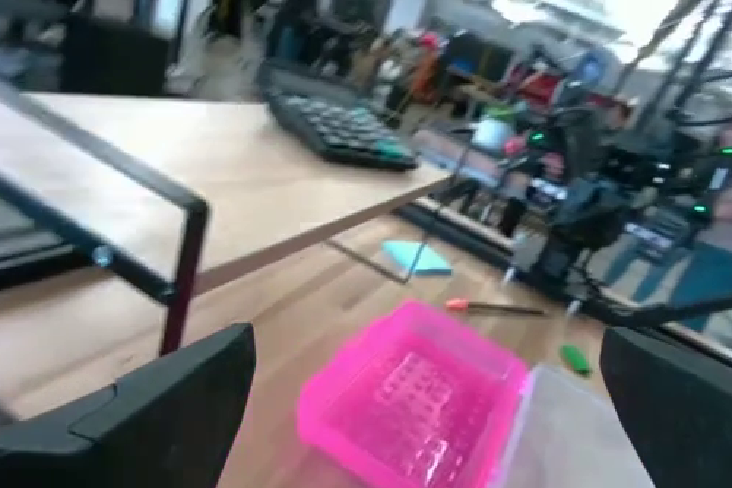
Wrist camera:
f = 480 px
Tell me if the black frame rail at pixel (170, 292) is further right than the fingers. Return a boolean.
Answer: False
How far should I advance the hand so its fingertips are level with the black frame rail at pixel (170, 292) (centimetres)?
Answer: 7
